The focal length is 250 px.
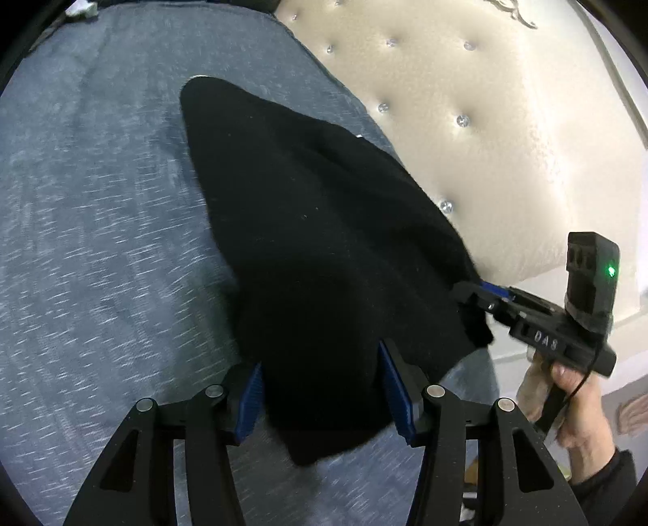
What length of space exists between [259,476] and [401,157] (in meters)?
0.428

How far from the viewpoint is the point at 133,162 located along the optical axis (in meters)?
0.131

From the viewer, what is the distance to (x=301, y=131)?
0.611ft

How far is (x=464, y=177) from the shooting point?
0.303 metres

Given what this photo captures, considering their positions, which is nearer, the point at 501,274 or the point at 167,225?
the point at 167,225

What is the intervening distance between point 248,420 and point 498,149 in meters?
0.392

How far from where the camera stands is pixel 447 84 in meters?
0.262

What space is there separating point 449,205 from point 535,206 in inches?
5.32

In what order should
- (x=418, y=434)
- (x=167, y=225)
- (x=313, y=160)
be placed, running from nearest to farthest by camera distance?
(x=418, y=434) < (x=167, y=225) < (x=313, y=160)

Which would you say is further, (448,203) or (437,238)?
(448,203)

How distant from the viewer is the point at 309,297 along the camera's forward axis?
118 mm

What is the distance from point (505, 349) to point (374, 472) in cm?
31.8

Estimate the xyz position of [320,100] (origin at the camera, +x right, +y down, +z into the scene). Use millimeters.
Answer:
(-7, -251, 292)

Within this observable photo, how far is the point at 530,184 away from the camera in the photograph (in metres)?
0.238

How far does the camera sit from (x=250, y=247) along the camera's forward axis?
12.5cm

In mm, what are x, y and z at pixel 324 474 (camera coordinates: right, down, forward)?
(-1, 132, 133)

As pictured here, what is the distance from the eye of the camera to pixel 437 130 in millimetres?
304
